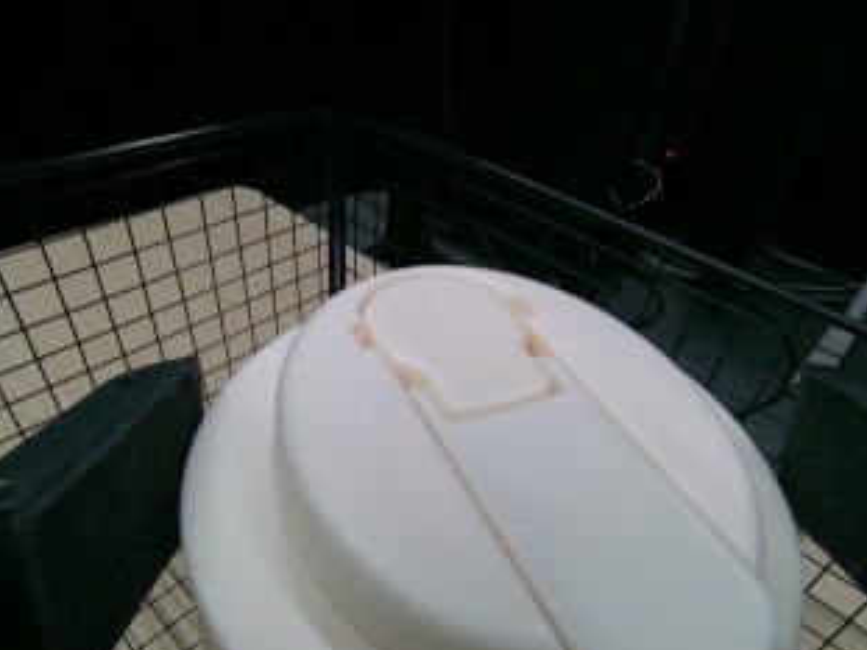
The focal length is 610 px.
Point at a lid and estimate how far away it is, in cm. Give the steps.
Location: (517, 495)
Edge pixels: (274, 467), (745, 467)
Size in the image = 745 − 274 = 471 px
True size ≈ 5.9 cm
Depth = focal length × true size / size in the image = 610 × 5.9 / 471 = 7.6 cm
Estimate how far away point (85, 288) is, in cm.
40.2
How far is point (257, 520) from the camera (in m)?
0.073
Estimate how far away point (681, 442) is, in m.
0.080
